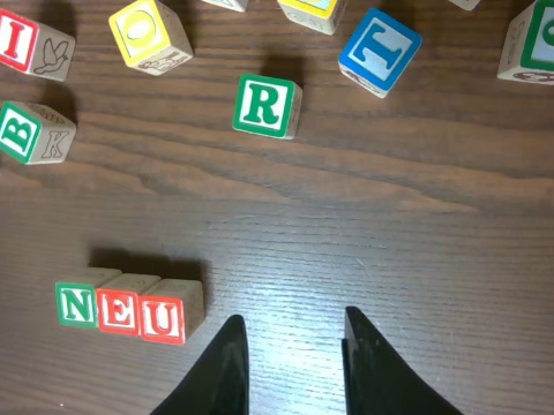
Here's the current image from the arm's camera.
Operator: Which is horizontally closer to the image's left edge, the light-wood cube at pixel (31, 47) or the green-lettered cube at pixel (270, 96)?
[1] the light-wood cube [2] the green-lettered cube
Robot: [1] the light-wood cube
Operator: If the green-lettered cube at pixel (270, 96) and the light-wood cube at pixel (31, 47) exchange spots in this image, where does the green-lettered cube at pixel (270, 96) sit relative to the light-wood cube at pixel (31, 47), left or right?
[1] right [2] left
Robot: [2] left
